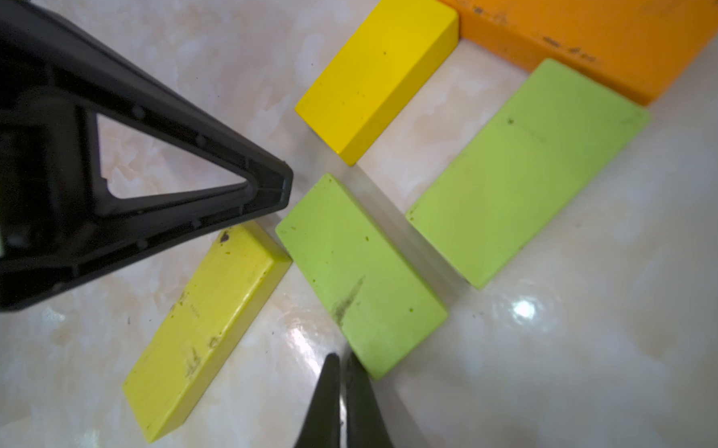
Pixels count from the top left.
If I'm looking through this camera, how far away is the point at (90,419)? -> Around 13.8 cm.
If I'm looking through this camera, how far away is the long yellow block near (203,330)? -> Around 10.6 cm.
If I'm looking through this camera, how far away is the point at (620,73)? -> Around 7.5 cm.
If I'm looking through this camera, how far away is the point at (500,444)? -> Around 8.2 cm.
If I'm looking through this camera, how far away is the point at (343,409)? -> Around 9.7 cm.
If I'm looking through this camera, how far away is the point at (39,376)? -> Around 15.7 cm.
